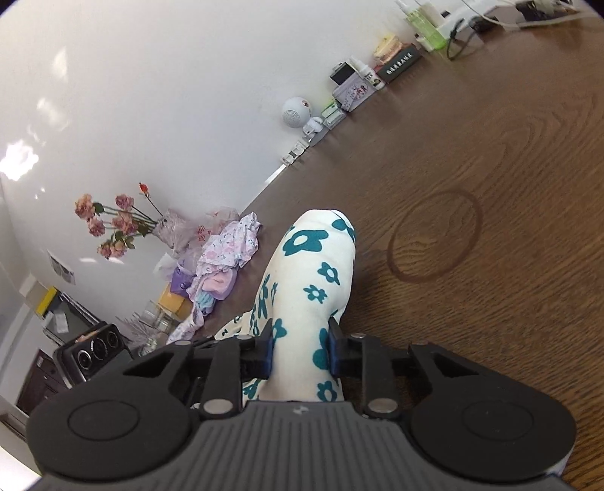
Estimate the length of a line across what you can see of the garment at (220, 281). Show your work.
True span ≈ 5.9 cm
Opposite edges: (211, 295), (229, 269)
Span in the image = √((229 − 211)² + (295 − 269)²) = 32 px
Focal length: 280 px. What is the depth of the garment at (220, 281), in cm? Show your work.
Distance = focal length × true span / span in the image = 280 × 5.9 / 32 = 51.6 cm
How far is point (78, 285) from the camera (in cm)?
200.9
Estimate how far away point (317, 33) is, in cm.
52.2
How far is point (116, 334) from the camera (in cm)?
25.2
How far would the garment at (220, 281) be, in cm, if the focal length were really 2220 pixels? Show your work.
Distance = focal length × true span / span in the image = 2220 × 5.9 / 32 = 409.3 cm
